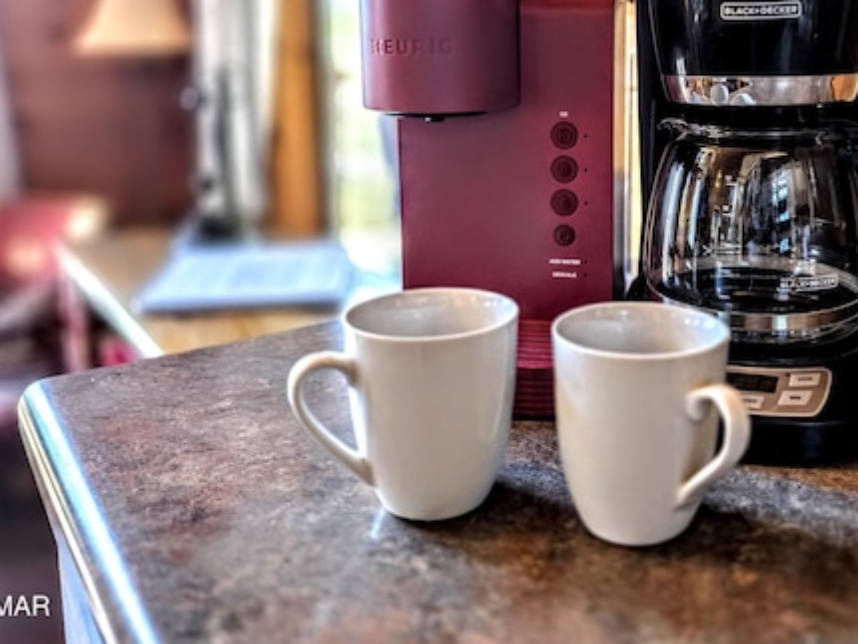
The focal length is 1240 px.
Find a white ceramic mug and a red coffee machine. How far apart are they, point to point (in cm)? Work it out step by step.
White ceramic mug: at (643, 415), depth ≈ 55.3 cm
Red coffee machine: at (497, 84), depth ≈ 68.9 cm
Gap across the image ≈ 17.4 cm
Depth gap = 68.9 - 55.3 = 13.6 cm
Distance = √(gap across the image² + depth gap²) = √(17.4² + 13.6²) = 22.1 cm
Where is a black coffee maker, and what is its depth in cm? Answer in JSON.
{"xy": [785, 176], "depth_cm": 71.6}
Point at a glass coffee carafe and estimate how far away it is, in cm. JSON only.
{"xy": [791, 228], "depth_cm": 74.1}
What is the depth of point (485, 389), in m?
0.586
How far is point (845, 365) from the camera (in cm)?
66.2
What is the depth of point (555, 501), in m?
0.610
